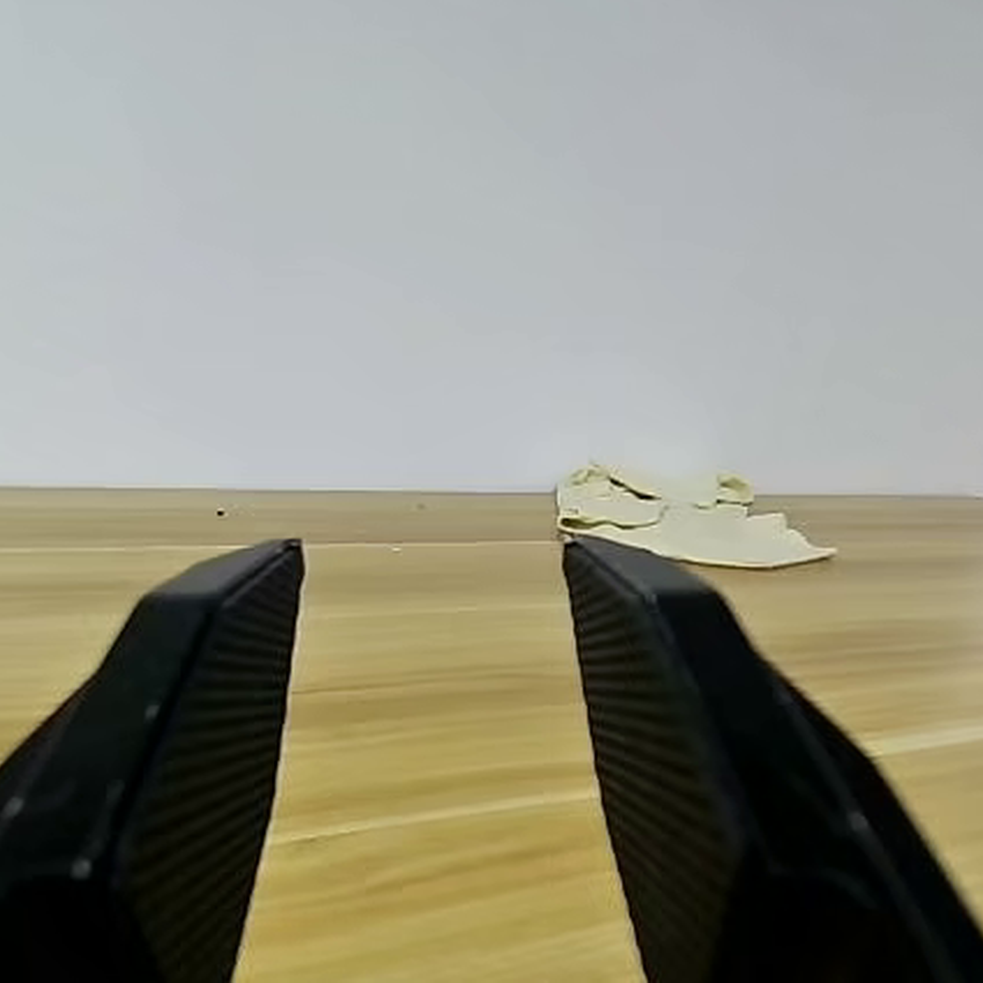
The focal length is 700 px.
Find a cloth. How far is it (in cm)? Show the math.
Location: (676, 519)
Edges: (559, 506), (787, 525)
Span in pixels = sqrt((787 - 559)^2 + (525 - 506)^2) = 229 px
Physical span ≈ 20.9 cm
Depth = focal length * physical span / span in pixels = 700 * 20.9 / 229 = 63.9 cm
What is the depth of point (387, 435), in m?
0.661
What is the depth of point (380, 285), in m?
0.622
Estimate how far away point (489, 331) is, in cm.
65.8
